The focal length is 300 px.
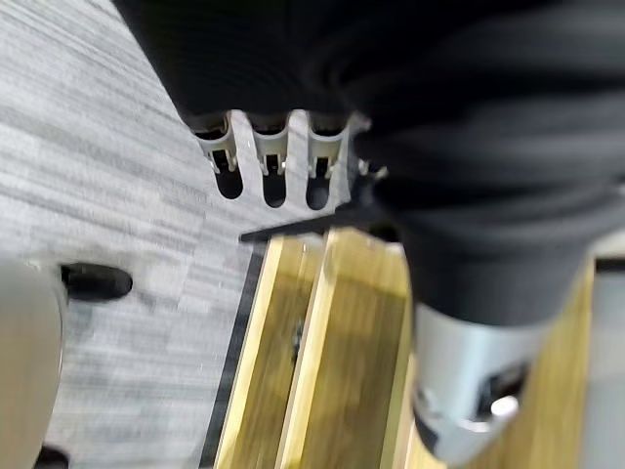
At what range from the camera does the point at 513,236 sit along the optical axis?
4.6 cm

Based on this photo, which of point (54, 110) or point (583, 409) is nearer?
point (583, 409)

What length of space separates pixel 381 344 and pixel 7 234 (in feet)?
2.039

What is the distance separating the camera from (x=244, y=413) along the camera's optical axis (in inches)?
22.37

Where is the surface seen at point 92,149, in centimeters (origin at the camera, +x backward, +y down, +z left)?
(-52.9, -18.0, 39.8)

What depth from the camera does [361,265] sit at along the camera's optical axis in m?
0.509

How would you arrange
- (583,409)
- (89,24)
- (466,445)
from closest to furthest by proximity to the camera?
(466,445) → (583,409) → (89,24)

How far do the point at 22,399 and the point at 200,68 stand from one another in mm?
194

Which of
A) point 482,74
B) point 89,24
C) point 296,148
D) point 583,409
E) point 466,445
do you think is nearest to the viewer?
point 482,74

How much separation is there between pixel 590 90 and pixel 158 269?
2.131 feet

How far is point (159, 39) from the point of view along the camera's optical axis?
0.199ft

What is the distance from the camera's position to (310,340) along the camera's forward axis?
1.456 ft

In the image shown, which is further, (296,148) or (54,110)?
(296,148)

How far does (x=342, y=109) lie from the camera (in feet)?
0.258

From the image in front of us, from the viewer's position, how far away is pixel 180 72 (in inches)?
2.74

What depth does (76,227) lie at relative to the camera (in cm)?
51.4

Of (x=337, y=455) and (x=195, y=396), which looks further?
(x=195, y=396)

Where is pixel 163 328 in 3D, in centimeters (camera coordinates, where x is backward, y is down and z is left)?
(-58.9, 14.6, 30.3)

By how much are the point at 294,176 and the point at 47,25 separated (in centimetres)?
51.5

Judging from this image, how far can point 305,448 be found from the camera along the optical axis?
43.1cm

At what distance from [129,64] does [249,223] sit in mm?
366

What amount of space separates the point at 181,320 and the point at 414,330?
2.057 feet

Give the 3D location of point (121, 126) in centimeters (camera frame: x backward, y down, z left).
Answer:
(-55.5, -23.2, 36.3)
